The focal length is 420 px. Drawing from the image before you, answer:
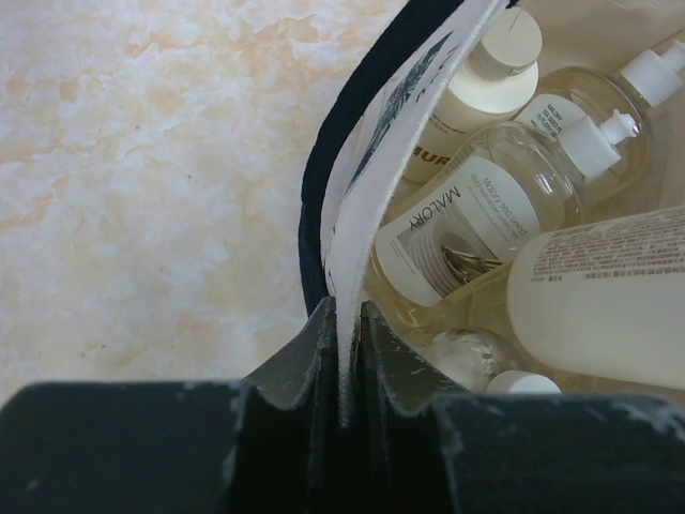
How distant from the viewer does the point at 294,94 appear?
0.366 metres

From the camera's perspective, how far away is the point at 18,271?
30.5cm

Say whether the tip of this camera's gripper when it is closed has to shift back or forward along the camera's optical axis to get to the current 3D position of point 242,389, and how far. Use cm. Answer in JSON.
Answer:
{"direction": "back", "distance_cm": 11.1}

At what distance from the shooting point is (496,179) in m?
0.231

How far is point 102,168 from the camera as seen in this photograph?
0.328m

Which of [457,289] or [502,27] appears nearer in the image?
[502,27]

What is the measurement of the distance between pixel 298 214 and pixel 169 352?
0.146 meters

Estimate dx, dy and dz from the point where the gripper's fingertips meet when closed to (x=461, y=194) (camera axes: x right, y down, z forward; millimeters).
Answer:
(66, -57, 98)

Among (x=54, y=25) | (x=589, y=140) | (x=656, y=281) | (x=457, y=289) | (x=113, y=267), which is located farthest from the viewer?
(x=54, y=25)

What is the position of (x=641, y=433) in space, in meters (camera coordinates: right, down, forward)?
(0.023, 0.014, 0.033)

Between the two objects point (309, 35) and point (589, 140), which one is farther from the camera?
point (309, 35)

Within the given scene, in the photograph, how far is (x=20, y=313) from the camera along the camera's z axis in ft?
0.986

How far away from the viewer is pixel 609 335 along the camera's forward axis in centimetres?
16.0

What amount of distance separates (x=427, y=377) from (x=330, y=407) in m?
0.025

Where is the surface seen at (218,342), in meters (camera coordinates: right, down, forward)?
(-0.099, 0.065, 0.319)

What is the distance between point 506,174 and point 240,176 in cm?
21.2

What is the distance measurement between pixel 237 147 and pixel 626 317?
300 millimetres

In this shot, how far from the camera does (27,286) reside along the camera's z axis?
30.4 cm

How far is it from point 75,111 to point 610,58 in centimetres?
39.1

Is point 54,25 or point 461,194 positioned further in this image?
point 54,25

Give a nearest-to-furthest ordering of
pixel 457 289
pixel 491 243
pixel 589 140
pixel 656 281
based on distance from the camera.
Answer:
pixel 656 281
pixel 589 140
pixel 491 243
pixel 457 289

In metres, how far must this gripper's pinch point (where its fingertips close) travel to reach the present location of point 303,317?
0.190

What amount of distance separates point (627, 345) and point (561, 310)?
0.028m

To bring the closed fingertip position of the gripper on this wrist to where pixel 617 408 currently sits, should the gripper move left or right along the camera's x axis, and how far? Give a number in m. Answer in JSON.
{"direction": "right", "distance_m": 0.021}

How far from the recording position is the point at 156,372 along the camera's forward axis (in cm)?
30.8

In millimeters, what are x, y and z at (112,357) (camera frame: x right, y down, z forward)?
(-173, 73, 305)

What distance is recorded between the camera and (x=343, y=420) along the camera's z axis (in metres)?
0.096
